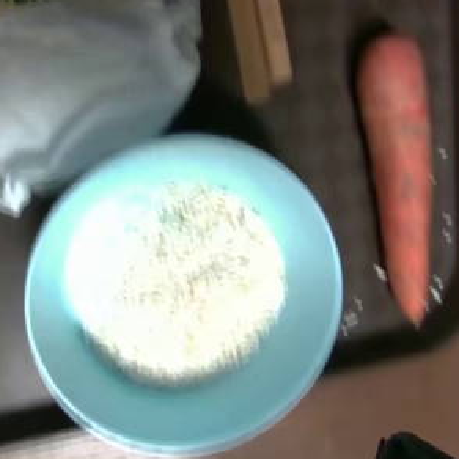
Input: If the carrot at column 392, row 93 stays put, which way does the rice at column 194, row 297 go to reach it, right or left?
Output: right
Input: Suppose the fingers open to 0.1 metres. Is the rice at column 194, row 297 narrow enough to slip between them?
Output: yes
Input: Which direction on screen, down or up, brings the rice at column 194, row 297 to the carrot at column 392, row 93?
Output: up
